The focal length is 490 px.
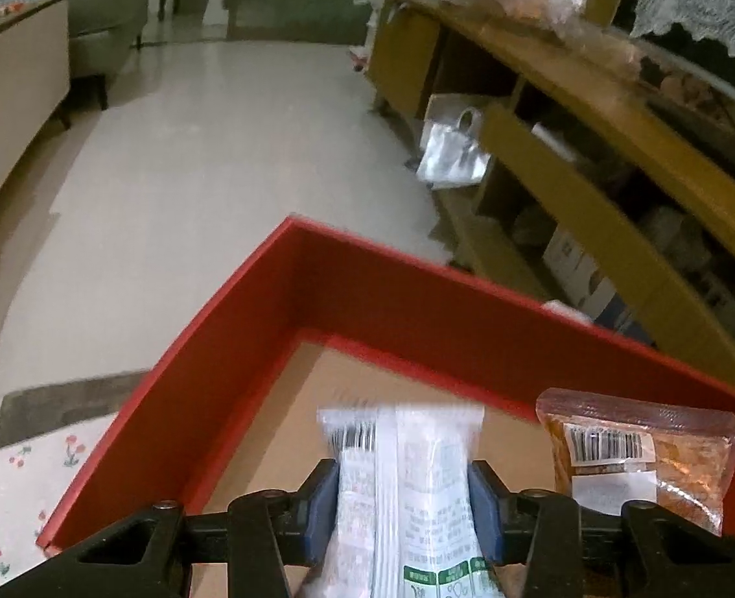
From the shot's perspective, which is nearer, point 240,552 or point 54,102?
point 240,552

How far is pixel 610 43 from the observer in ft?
2.26

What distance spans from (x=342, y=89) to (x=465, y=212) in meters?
1.02

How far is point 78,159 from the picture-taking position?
96.9 cm

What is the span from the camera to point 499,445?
0.23m

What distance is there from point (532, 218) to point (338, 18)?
1968 mm

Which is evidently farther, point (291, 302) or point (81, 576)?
point (291, 302)

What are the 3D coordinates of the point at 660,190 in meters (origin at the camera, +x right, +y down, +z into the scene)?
(0.278, -0.114, 0.399)

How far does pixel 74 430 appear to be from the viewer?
199 mm

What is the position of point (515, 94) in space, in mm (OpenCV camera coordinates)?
(197, -289, 609)

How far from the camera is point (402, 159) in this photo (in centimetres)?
115.3

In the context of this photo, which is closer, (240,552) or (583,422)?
(240,552)

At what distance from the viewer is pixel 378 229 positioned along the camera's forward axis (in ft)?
2.94

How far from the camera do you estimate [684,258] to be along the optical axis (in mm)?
355

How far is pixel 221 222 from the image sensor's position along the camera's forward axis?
33.35 inches

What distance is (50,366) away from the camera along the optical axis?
1.812 feet

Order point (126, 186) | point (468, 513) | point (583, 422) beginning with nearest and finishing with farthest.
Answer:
point (468, 513) < point (583, 422) < point (126, 186)

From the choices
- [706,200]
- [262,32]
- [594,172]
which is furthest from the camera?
[262,32]

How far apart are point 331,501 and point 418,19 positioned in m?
1.12

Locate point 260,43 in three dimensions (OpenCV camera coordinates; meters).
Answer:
(-0.504, -1.183, 1.977)

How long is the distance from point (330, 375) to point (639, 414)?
0.15 meters

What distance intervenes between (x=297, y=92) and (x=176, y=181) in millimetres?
696

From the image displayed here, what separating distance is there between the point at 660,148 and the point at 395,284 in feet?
1.02
